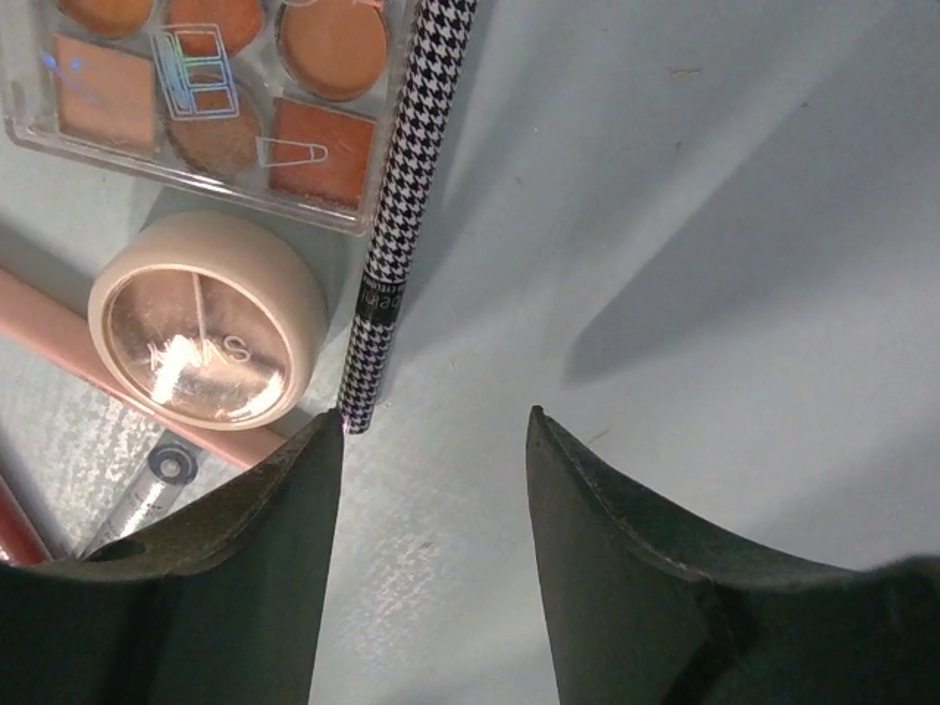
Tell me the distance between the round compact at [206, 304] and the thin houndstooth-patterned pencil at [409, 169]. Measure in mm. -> 52 millimeters
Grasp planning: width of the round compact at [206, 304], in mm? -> 47 millimeters
